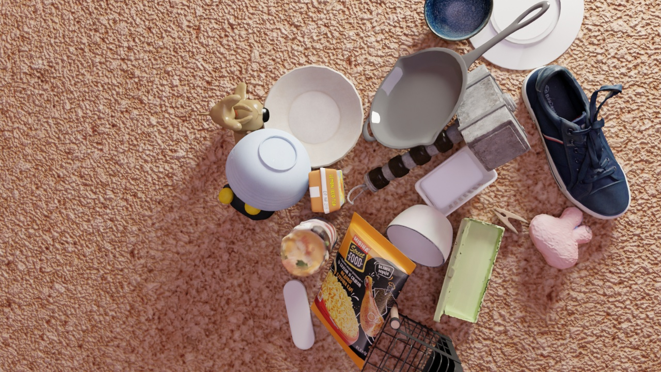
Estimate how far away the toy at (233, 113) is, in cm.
85.5
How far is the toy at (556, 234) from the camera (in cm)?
84.1
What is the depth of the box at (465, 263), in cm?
85.7
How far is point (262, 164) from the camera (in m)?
0.769
